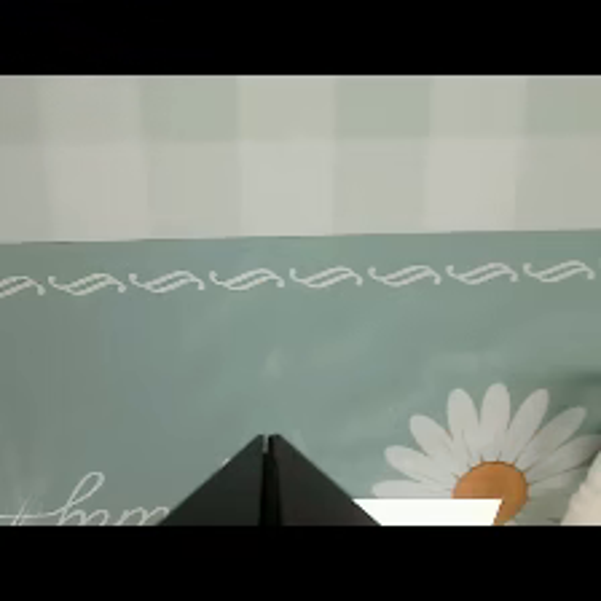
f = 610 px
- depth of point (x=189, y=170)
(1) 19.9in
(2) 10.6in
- (2) 10.6in
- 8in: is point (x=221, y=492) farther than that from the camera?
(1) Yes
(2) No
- (2) No
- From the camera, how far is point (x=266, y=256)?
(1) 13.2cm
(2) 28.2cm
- (2) 28.2cm
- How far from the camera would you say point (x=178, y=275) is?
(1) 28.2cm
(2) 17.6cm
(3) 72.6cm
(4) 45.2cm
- (1) 28.2cm
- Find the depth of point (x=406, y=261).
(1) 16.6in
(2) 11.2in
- (2) 11.2in
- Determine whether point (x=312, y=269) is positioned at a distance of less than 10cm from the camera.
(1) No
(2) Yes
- (1) No
